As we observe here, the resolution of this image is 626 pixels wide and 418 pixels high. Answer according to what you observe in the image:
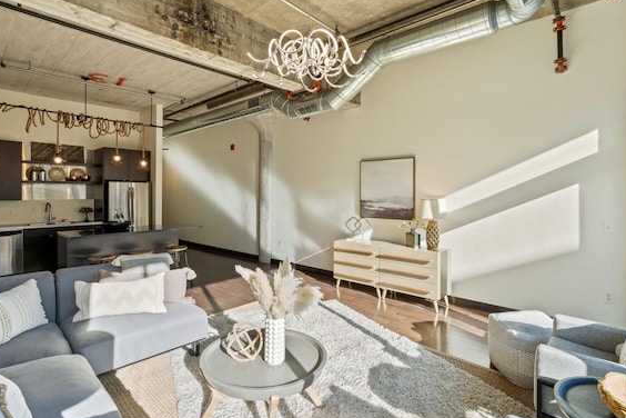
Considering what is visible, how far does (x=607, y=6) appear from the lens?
3.61 meters

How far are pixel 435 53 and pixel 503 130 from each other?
1478 mm

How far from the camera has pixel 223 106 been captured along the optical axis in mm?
6761

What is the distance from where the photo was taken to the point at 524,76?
4129 millimetres

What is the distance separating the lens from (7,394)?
1.27 meters

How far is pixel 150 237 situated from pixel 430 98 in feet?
15.9

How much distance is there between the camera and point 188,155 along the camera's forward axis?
9.41 m

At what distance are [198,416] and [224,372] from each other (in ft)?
1.49

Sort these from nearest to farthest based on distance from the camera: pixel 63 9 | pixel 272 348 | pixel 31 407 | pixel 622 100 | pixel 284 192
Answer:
1. pixel 31 407
2. pixel 272 348
3. pixel 63 9
4. pixel 622 100
5. pixel 284 192

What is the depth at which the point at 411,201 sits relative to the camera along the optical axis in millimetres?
5161

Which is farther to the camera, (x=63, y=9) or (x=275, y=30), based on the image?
(x=275, y=30)

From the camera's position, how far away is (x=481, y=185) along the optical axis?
4.48 metres

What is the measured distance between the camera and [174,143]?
9938 mm

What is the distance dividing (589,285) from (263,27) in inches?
189

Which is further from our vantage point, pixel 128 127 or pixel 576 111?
pixel 128 127

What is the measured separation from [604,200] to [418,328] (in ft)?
7.95

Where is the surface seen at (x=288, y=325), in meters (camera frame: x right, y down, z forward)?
(-0.29, 1.32, 3.81)

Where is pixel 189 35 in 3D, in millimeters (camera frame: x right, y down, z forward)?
(-1250, -1751, 3309)

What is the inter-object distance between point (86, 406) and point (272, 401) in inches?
38.0

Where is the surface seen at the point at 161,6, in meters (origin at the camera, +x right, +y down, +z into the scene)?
(-1.43, -1.91, 3.09)

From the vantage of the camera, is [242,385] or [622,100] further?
[622,100]

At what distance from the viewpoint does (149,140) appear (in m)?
7.13

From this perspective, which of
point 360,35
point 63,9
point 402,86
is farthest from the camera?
point 402,86
